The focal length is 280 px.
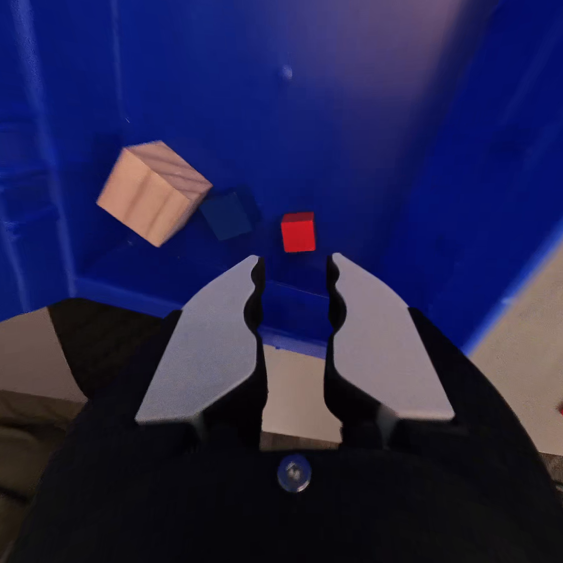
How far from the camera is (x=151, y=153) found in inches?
6.28

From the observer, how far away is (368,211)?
18.3cm

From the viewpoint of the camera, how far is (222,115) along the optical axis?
16.6 cm

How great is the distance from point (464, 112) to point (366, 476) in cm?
16.6

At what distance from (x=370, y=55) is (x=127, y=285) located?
192mm

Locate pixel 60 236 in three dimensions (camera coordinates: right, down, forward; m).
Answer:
(-0.121, -0.025, 0.163)

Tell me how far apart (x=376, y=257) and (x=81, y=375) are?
289 mm

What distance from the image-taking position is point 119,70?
162 mm

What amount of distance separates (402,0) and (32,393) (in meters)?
0.473

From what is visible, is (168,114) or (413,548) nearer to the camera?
(413,548)

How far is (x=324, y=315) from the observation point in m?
0.205

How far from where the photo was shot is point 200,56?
0.153m

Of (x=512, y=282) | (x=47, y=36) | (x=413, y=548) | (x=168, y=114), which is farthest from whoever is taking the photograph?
(x=168, y=114)

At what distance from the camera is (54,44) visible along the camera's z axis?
128 millimetres

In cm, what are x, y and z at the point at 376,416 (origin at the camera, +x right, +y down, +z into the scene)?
(2.2, 3.1, 6.4)

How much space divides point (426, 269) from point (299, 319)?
0.290 ft

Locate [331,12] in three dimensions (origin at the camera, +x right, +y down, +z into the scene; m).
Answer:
(0.025, -0.133, 0.135)

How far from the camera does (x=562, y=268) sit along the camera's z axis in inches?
7.52

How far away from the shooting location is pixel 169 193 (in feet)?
0.509

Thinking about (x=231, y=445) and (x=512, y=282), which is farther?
(x=512, y=282)

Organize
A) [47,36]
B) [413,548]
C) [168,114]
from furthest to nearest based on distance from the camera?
1. [168,114]
2. [47,36]
3. [413,548]

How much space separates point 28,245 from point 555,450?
0.540 m

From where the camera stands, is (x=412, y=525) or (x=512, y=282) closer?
(x=412, y=525)
